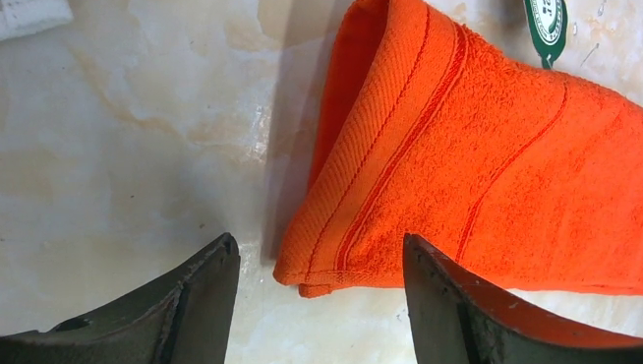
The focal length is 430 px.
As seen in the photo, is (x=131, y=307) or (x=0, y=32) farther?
(x=0, y=32)

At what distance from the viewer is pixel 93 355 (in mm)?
53

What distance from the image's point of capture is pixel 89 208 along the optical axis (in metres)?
0.125

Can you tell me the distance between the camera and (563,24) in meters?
0.195

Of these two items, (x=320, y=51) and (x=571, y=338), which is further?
(x=320, y=51)

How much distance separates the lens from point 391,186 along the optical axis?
16.2 centimetres

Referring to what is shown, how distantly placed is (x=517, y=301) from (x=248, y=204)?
9.4 centimetres

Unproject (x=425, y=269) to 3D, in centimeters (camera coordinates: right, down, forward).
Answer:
(2.9, 2.4, 11.8)

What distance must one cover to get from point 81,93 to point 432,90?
10.9 centimetres

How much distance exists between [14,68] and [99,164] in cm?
3.2

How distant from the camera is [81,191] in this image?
123 millimetres

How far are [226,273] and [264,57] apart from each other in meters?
0.071

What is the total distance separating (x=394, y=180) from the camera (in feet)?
0.529

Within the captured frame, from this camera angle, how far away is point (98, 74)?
0.390ft

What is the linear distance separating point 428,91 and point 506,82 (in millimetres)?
42

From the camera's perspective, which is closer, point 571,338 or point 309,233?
point 571,338

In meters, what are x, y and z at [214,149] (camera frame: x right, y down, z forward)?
(-0.035, -0.011, 0.141)

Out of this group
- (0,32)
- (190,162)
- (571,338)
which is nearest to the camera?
(571,338)

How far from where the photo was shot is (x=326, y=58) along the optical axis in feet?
0.505

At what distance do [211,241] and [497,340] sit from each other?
0.103 m

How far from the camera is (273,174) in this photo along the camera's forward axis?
154mm

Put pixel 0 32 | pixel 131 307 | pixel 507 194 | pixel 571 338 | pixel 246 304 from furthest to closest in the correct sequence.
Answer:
pixel 507 194 > pixel 246 304 > pixel 0 32 > pixel 131 307 > pixel 571 338

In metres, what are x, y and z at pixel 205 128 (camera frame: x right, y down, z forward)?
(-0.037, -0.017, 0.138)
